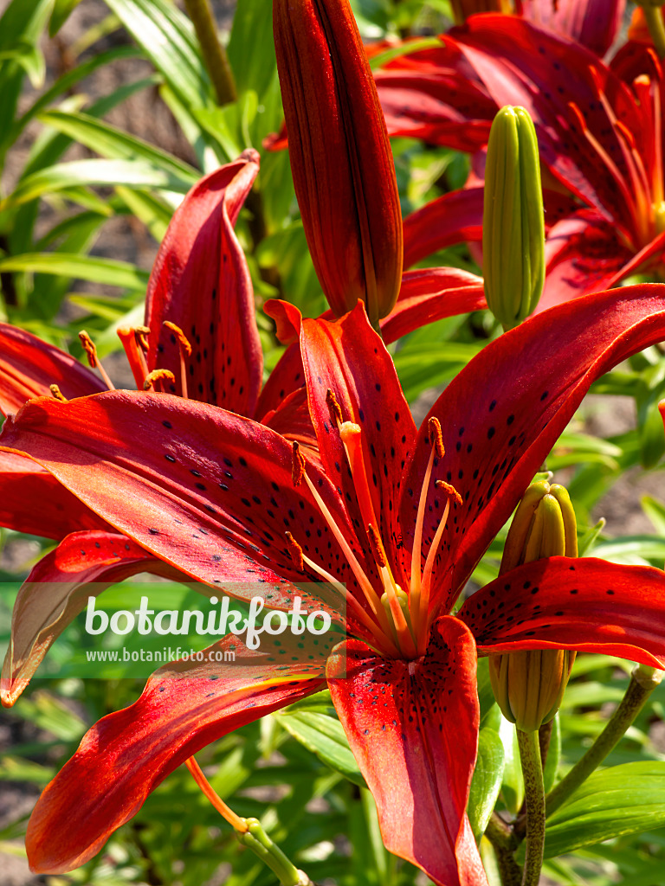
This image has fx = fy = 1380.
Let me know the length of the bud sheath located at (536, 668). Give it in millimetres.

57 millimetres end to end.

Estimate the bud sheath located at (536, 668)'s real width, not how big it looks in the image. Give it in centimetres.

Around 2.5 centimetres, I'd say.

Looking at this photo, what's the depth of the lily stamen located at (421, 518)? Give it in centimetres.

The lily stamen located at (421, 518) sits about 33.7 centimetres away.

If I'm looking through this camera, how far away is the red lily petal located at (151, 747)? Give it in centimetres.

It's about 30.0 centimetres away.

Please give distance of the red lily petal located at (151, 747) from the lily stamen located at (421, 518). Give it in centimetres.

Estimated: 8.6 centimetres.

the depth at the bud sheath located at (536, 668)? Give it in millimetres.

314 millimetres.

